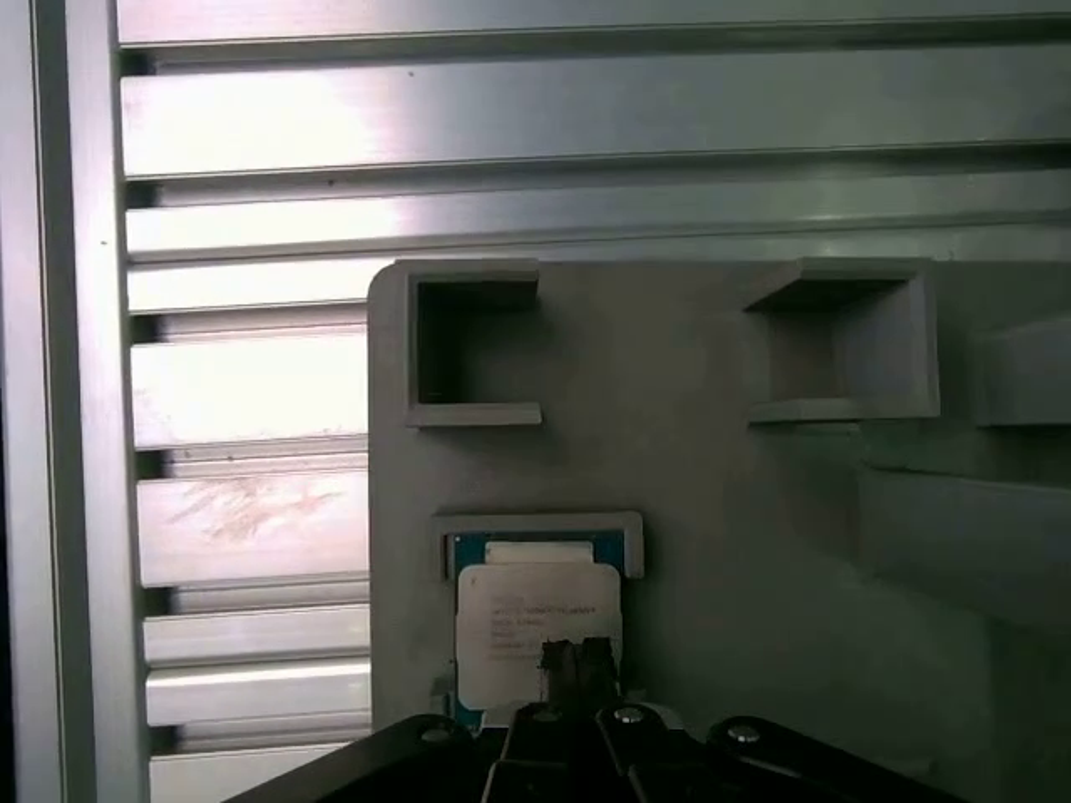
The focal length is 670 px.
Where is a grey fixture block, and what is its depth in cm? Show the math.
Pixel: (849, 333)
Opposite edges: (762, 342), (934, 336)
Apparent span = sqrt((934 - 762)^2 + (342 - 336)^2) = 172 px
Physical span: about 4.7 cm
Depth = focal length * physical span / apparent span = 670 * 4.7 / 172 = 18.3 cm
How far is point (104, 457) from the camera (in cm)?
19.2
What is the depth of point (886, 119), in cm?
20.3
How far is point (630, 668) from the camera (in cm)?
18.6
